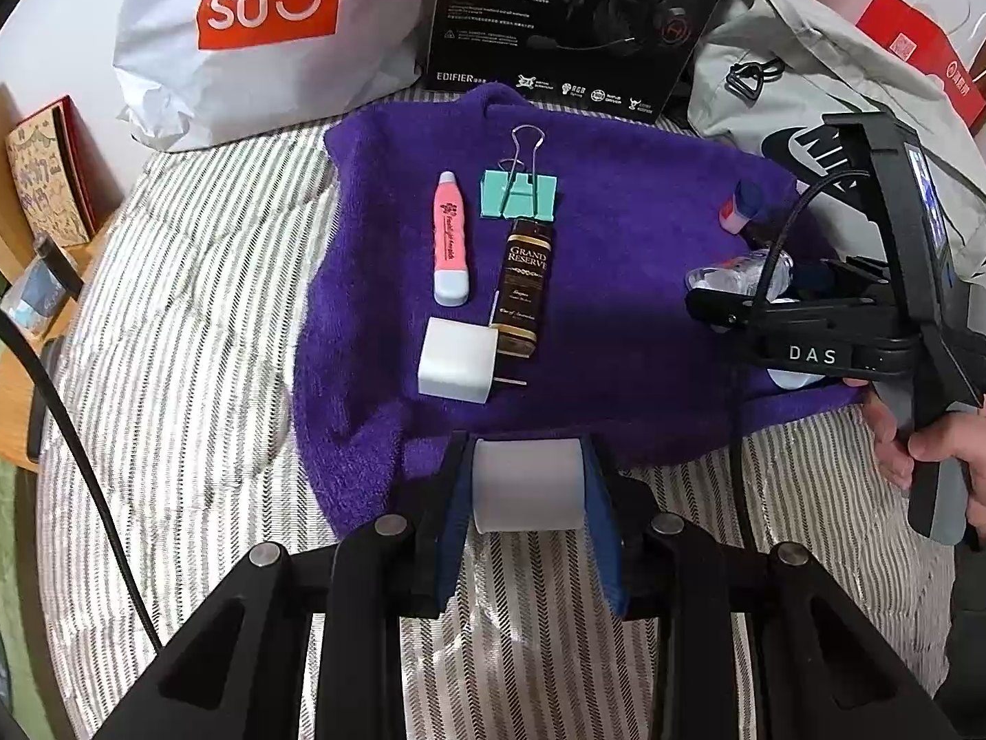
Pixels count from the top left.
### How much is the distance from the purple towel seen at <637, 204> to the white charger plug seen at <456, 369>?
approximately 18.1 centimetres

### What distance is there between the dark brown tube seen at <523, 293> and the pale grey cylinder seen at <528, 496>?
approximately 11.5 centimetres

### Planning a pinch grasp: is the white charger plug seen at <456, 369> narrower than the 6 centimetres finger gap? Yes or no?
yes

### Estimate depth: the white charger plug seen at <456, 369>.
approximately 15.7 centimetres

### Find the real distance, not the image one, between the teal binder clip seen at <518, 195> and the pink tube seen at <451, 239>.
approximately 5.1 centimetres

